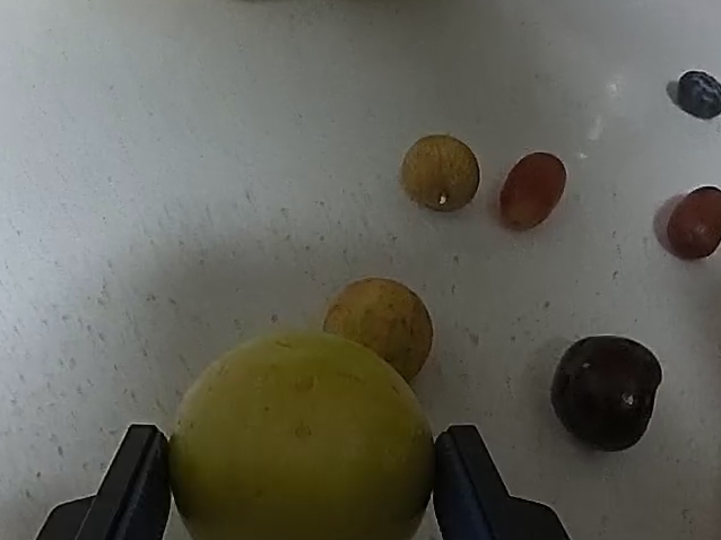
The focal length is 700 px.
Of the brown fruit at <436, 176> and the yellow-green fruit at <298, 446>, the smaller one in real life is the brown fruit.
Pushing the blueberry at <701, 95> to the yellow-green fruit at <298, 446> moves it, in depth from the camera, closer
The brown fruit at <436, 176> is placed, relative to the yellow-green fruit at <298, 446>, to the right in this shot.
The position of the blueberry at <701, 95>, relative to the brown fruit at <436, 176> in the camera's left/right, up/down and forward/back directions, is 125mm right, 44mm up and 48mm forward.
